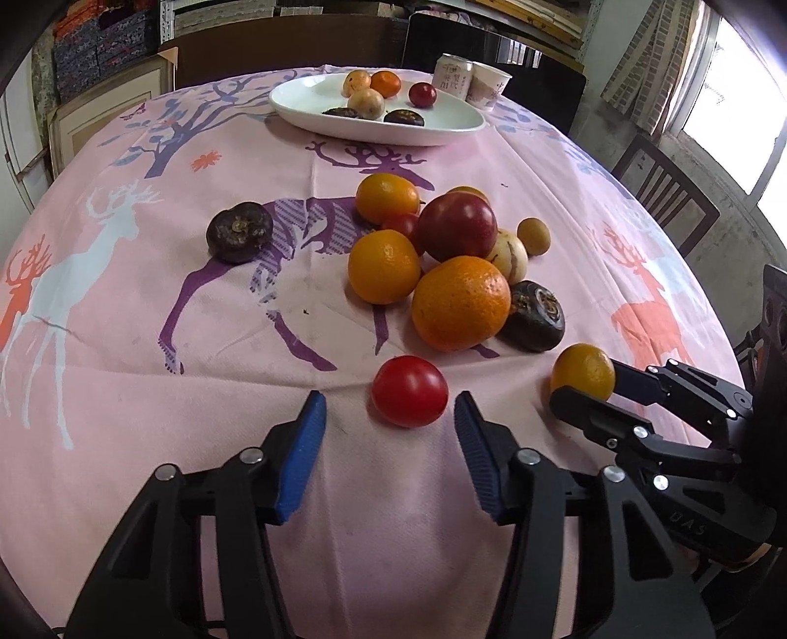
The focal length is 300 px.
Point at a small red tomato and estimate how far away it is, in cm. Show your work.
Pixel: (408, 387)
Opposite edges: (375, 375), (444, 409)
Size in the image = √((444 - 375)² + (409 - 375)²) = 77 px
Real size ≈ 3.0 cm
Distance = focal length × real size / size in the image = 300 × 3.0 / 77 = 11.7 cm
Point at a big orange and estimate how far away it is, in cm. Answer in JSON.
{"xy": [463, 298], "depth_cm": 11.8}
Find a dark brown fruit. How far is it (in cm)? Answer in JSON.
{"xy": [239, 231], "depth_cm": 15.0}
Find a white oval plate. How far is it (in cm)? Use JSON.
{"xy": [301, 101], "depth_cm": 29.2}
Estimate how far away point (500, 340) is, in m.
0.161
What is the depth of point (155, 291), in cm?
13.8
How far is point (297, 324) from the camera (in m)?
0.146
